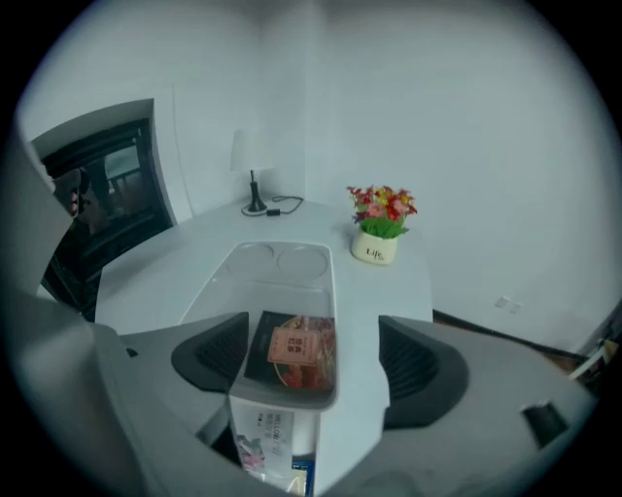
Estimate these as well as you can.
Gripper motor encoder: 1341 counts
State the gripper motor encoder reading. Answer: The gripper motor encoder reads 1341 counts.
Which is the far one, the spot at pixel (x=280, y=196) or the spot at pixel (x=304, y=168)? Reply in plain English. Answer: Comparing the spot at pixel (x=280, y=196) with the spot at pixel (x=304, y=168), the object at greater depth is the spot at pixel (x=280, y=196).
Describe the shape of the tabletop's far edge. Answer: The far edge of the tabletop looks curved.
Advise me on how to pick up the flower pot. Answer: Grip the pot gently, keeping it upright.
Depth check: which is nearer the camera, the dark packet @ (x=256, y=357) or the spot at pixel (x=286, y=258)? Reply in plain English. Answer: Of the dark packet @ (x=256, y=357) and the spot at pixel (x=286, y=258), the one in front from the camera's view is the dark packet @ (x=256, y=357).
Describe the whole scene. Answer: A gripper with dark ridged pads reaches over a white table in a room with pale walls. On the table are a lamp with a white shade, a pot of colourful flowers and a pale tray with a dark packet in it. More packaging lies near the bottom of the view, and there is a dark glossy panel on the left.
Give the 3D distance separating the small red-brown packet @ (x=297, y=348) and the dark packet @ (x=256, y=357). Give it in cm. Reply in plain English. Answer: Measured point to point, the small red-brown packet @ (x=297, y=348) and the dark packet @ (x=256, y=357) are 4.4 cm apart.
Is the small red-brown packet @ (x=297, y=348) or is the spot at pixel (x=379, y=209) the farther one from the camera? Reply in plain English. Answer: Ranking the small red-brown packet @ (x=297, y=348) and the spot at pixel (x=379, y=209) by depth, the farther comes out as the spot at pixel (x=379, y=209).
